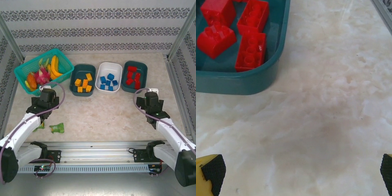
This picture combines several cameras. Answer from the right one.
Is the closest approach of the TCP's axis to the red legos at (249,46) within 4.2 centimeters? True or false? False.
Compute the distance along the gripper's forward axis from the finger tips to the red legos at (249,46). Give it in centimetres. 17.0 centimeters.
